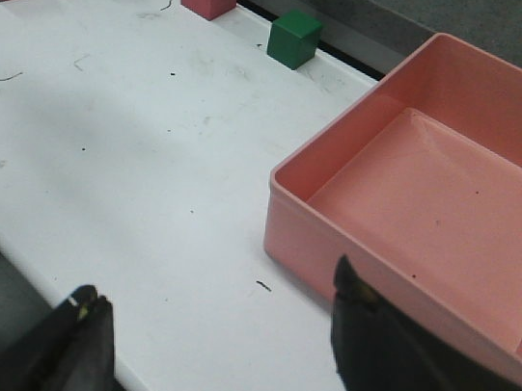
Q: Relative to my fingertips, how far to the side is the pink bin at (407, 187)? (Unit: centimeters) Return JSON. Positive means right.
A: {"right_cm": 20}
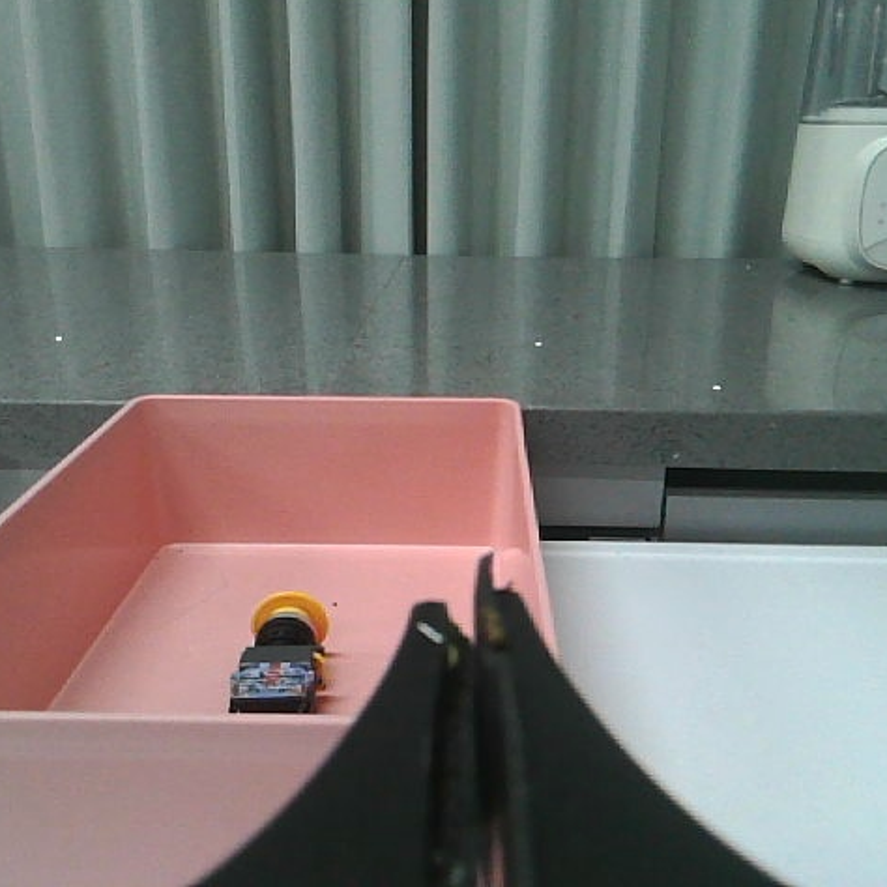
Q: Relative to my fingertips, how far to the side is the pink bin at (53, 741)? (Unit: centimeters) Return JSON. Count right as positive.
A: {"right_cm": -13}
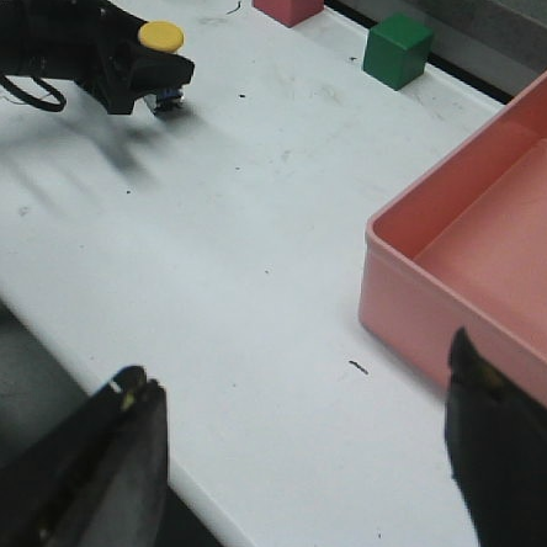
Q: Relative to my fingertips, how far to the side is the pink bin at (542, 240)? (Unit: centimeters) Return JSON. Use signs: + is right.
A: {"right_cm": 20}
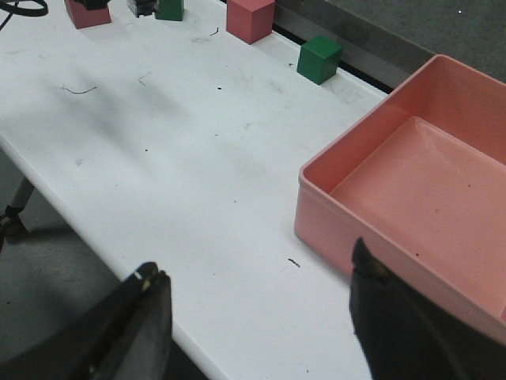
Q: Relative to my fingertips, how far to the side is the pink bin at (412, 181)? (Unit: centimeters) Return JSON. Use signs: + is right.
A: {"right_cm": 20}
